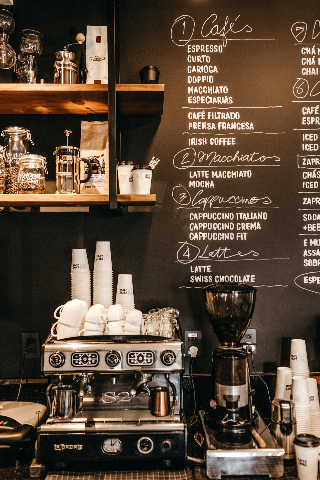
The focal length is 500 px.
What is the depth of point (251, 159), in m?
2.276
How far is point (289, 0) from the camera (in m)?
2.279
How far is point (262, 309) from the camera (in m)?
2.275
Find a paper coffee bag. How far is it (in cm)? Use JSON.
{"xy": [95, 156], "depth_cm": 220.6}
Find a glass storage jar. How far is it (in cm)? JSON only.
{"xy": [31, 174], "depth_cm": 207.3}
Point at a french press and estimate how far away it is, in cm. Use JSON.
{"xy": [69, 168], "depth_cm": 208.5}
